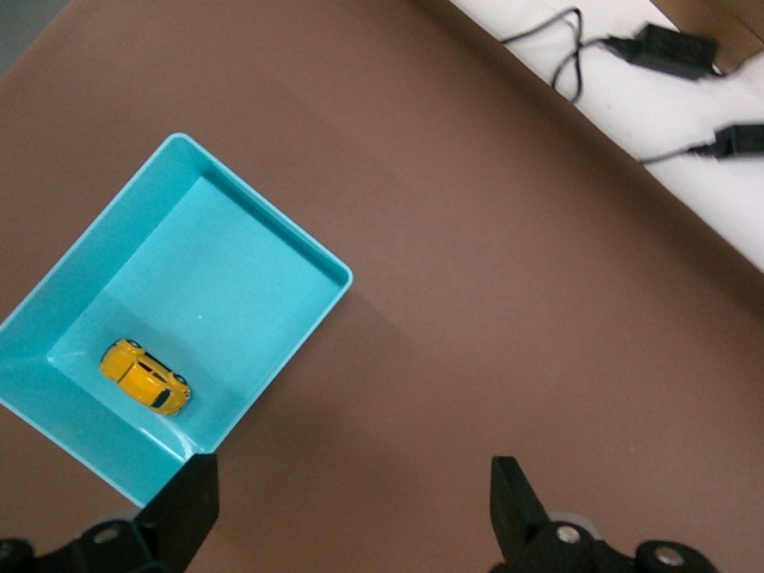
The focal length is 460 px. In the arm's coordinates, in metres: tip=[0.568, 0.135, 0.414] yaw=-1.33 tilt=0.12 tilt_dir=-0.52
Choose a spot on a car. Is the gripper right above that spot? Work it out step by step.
Car: pixel (145, 376)
Going straight down, the gripper lands at: (351, 341)
Gap right in the image ≈ -0.230 m
Gap up in the image ≈ -0.027 m
Image right, in the arm's axes = (cos(yaw), sin(yaw)) = (cos(-1.33), sin(-1.33)) = (0.238, -0.971)
Image up, in the arm's axes = (-sin(yaw), cos(yaw)) = (0.971, 0.238)
Move = gap right · image right + gap up · image up = -0.230 · (0.238, -0.971) + (-0.027) · (0.971, 0.238) = (-0.081, 0.217) m
Target = tip + move = (0.568, 0.135) + (-0.081, 0.217) = (0.487, 0.352) m
Distance to move = √((-0.081)² + 0.217²) = 0.232 m
Lined up (within 0.02 m)? 0.232 ≥ 0.02, so no
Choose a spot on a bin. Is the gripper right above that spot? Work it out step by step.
Bin: pixel (300, 239)
Going straight down, the gripper lands at: (351, 341)
Gap right in the image ≈ -0.054 m
Gap up in the image ≈ 0.122 m
Image right, in the arm's axes = (cos(yaw), sin(yaw)) = (cos(-1.33), sin(-1.33)) = (0.238, -0.971)
Image up, in the arm's axes = (-sin(yaw), cos(yaw)) = (0.971, 0.238)
Move = gap right · image right + gap up · image up = -0.054 · (0.238, -0.971) + 0.122 · (0.971, 0.238) = (0.106, 0.081) m
Target = tip + move = (0.568, 0.135) + (0.106, 0.081) = (0.674, 0.216) m
Distance to move = √(0.106² + 0.081²) = 0.133 m
Lined up (within 0.02 m)? 0.133 ≥ 0.02, so no
